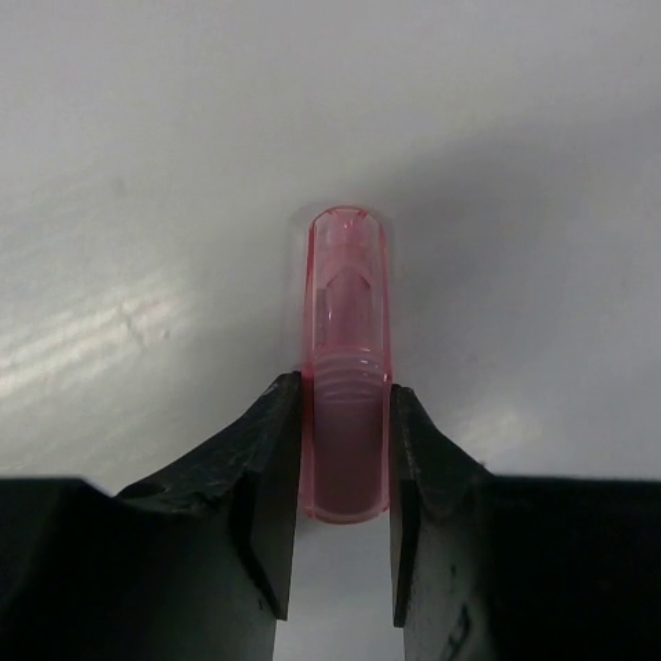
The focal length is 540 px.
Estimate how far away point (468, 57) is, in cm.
15.2
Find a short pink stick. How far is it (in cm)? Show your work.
Position in the image: (346, 291)
Edge pixels: (345, 522), (349, 207)
Size in the image = sqrt((349 - 345)^2 + (522 - 207)^2) = 315 px
True size: about 8.3 cm
Distance = focal length * true size / size in the image = 540 * 8.3 / 315 = 14.2 cm
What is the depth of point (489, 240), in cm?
15.8
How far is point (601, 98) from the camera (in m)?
0.163
